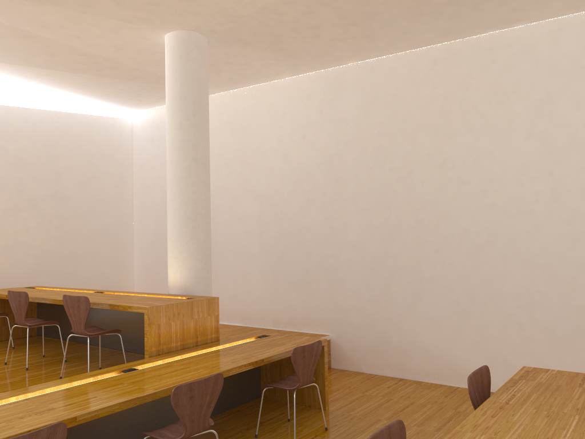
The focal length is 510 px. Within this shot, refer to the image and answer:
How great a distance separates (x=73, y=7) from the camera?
177 inches

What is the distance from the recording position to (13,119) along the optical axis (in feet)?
21.9

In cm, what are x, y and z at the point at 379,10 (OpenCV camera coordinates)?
(77, -185, 448)

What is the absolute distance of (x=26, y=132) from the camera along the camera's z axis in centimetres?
681

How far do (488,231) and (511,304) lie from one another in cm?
71

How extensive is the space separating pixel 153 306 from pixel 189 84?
7.34 ft

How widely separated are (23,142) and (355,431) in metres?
5.66

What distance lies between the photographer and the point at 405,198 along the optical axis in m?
5.34

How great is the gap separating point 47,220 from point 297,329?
3.78 meters

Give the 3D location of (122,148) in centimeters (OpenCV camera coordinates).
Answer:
(-269, -111, 800)

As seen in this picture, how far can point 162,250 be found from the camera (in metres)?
7.66

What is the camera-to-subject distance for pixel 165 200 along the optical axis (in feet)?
25.1

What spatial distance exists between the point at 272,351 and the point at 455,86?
314cm

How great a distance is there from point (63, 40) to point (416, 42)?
3.63m

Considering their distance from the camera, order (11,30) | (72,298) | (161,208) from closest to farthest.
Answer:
(72,298)
(11,30)
(161,208)

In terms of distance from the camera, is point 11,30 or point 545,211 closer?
point 545,211

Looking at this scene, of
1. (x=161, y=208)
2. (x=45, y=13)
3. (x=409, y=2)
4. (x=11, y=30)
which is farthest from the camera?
(x=161, y=208)

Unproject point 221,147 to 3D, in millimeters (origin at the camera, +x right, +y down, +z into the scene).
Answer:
(-979, -994, 6971)

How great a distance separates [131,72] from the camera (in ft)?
20.3

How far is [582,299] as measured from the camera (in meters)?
4.35

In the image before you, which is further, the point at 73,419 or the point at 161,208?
the point at 161,208

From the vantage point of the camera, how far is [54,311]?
6043 mm
